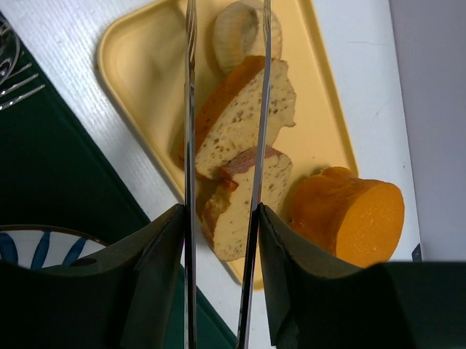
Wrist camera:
Question: How much more forward travel do the fingers need to be level with the bread near column 244, row 105?
A. 6.7 centimeters B. 10.3 centimeters
Answer: B. 10.3 centimeters

Question: From the wrist camera, does the bread near column 244, row 105 show up left or right of the gripper?
A. right B. left
Answer: A. right

